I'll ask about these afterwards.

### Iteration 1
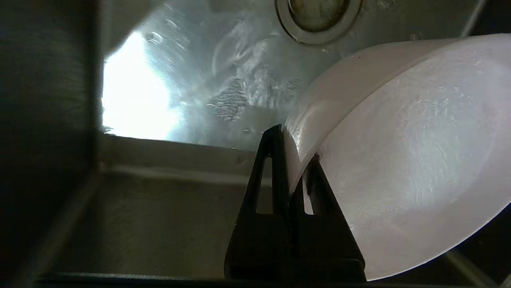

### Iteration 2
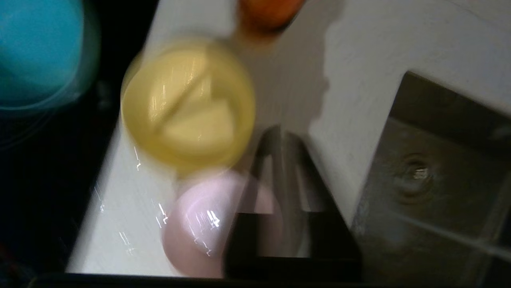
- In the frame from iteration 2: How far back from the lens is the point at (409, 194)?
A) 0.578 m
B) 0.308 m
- A
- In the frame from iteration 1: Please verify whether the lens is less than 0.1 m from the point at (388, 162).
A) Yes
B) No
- B
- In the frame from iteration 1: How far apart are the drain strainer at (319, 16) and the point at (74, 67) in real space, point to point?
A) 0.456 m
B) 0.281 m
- B
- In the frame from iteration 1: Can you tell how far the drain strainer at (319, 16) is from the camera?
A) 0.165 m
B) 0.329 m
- B
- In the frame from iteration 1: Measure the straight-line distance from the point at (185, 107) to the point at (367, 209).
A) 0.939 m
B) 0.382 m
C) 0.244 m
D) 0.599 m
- C
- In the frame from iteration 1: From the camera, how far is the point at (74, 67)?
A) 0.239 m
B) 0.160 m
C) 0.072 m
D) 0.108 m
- A
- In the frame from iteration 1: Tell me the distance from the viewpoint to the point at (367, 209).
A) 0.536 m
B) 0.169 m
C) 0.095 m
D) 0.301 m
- B
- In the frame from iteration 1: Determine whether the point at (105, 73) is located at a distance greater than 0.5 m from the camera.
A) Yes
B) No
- B
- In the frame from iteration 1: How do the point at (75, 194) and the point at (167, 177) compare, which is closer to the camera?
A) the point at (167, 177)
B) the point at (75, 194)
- B
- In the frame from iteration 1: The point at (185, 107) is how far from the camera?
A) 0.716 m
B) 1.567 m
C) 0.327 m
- C
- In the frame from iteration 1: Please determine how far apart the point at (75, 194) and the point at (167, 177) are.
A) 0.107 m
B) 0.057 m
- A
